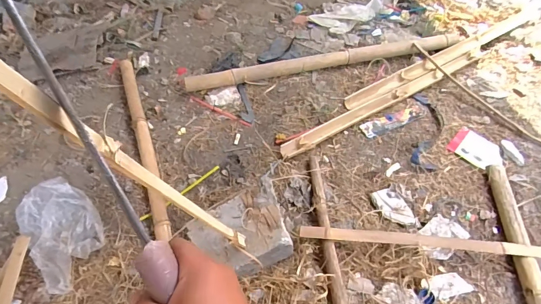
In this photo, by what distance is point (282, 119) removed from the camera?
3.432 ft

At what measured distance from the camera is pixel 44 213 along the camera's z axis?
0.810 m

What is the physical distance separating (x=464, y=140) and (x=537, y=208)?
9.21 inches

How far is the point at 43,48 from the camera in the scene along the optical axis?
123.8 cm

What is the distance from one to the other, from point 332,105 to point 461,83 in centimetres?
42.0

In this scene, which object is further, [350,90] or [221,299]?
[350,90]

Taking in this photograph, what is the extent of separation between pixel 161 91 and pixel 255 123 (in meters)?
0.334

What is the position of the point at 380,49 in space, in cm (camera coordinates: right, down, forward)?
(35.1, -32.5, 115.4)

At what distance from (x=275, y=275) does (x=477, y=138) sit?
67.5cm

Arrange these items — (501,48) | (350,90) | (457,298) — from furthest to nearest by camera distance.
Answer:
(501,48), (350,90), (457,298)

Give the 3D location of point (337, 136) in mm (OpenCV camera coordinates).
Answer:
(186, -44, 1008)

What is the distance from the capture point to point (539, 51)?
1.231m

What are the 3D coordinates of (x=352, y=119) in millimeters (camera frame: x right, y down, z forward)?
(231, -91, 1026)

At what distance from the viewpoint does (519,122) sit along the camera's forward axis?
3.446ft

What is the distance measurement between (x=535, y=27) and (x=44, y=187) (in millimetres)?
1625

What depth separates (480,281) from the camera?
2.491ft

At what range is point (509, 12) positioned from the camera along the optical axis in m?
1.374

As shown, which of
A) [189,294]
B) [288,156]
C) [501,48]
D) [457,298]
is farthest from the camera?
[501,48]

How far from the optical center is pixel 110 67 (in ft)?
3.934

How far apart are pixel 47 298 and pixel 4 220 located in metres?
0.233

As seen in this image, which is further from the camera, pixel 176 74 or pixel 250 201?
pixel 176 74

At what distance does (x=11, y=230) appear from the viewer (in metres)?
0.849
